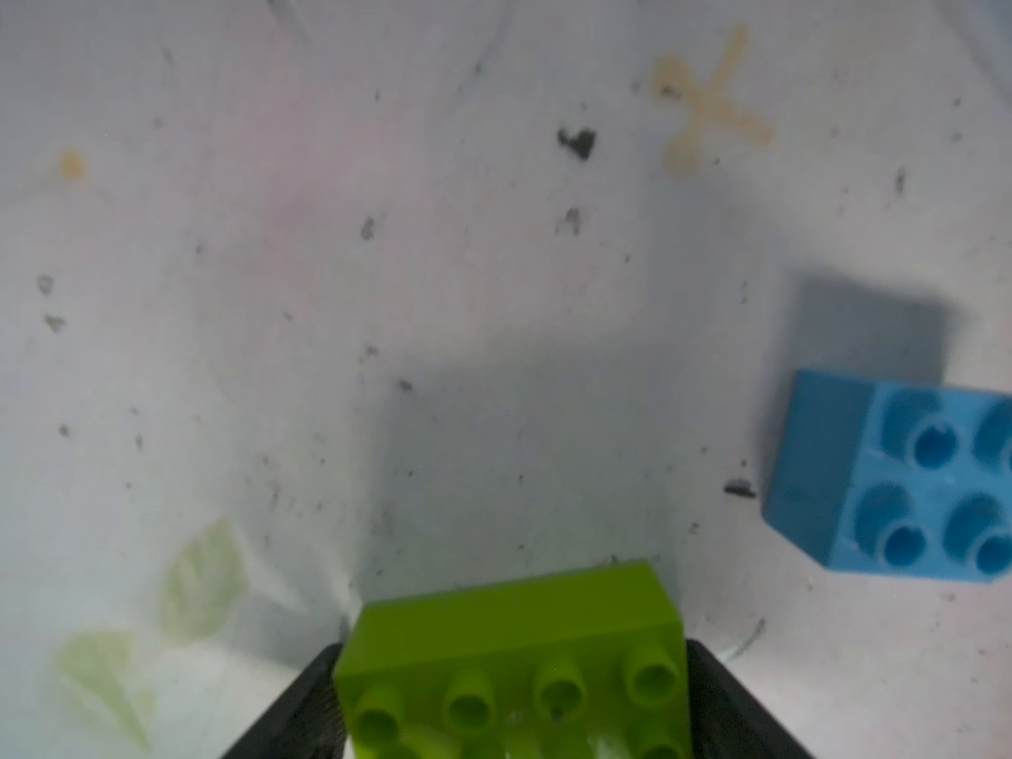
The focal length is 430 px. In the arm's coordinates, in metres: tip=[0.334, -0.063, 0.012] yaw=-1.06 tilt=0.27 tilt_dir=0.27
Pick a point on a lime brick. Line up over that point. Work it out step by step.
Lime brick: at (497, 608)
Going straight down, the gripper lands at: (513, 647)
Gap right in the picture ≈ -0.003 m
Gap up in the picture ≈ 0.015 m
Picture right, in the arm's axes = (cos(yaw), sin(yaw)) = (cos(-1.06), sin(-1.06)) = (0.489, -0.872)
Picture up, in the arm's axes = (-sin(yaw), cos(yaw)) = (0.872, 0.489)
Move = gap right × picture right + gap up × picture up = -0.003 × (0.489, -0.872) + 0.015 × (0.872, 0.489) = (0.012, 0.010) m
Target = tip + move = (0.334, -0.063) + (0.012, 0.010) = (0.346, -0.053) m
Distance to move = √(0.012² + 0.010²) = 0.016 m
Lined up to begin with (within 0.02 m)? 0.016 < 0.02, so yes
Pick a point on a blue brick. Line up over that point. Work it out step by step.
Blue brick: at (910, 474)
Going straight down, the gripper lands at: (513, 647)
Gap right in the picture ≈ 0.067 m
Gap up in the picture ≈ 0.044 m
Picture right, in the arm's axes = (cos(yaw), sin(yaw)) = (cos(-1.06), sin(-1.06)) = (0.489, -0.872)
Picture up, in the arm's axes = (-sin(yaw), cos(yaw)) = (0.872, 0.489)
Move = gap right × picture right + gap up × picture up = 0.067 × (0.489, -0.872) + 0.044 × (0.872, 0.489) = (0.071, -0.037) m
Target = tip + move = (0.334, -0.063) + (0.071, -0.037) = (0.405, -0.100) m
Distance to move = √(0.071² + (-0.037)²) = 0.080 m
Lined up to begin with (within 0.02 m)? 0.080 ≥ 0.02, so no
